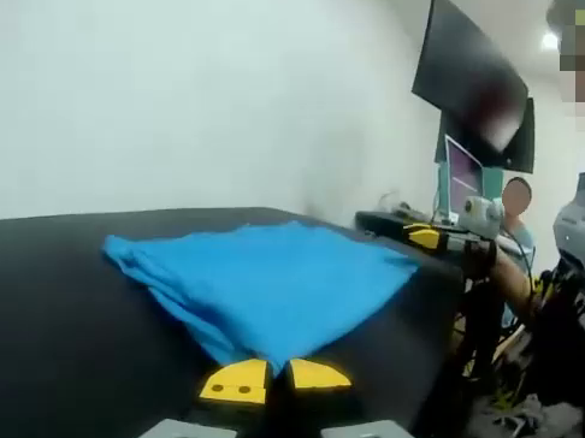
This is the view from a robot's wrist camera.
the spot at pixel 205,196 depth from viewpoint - 76 centimeters.
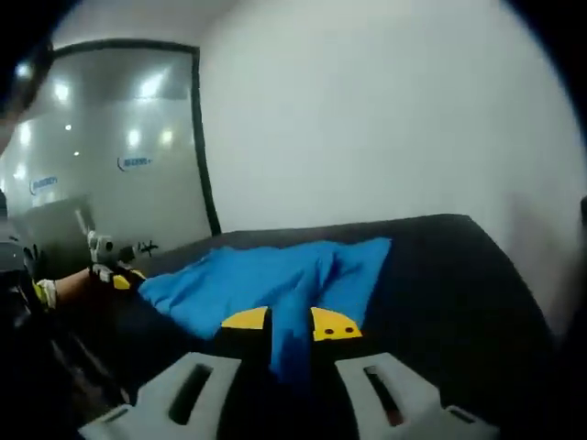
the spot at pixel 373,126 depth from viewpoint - 53 centimeters.
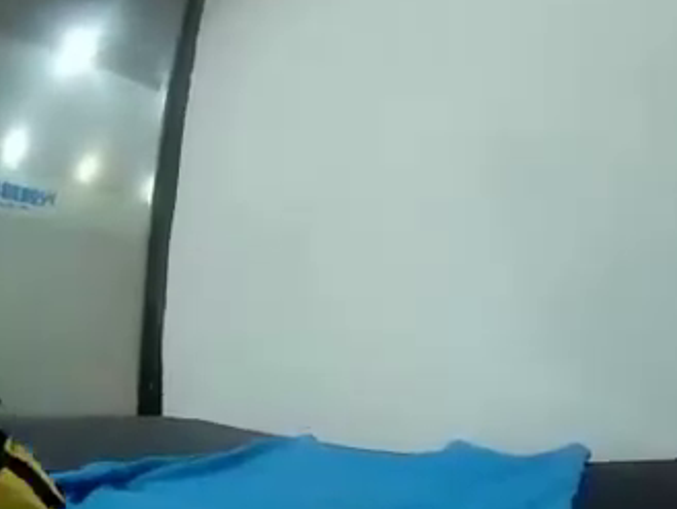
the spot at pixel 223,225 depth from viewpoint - 104 centimeters.
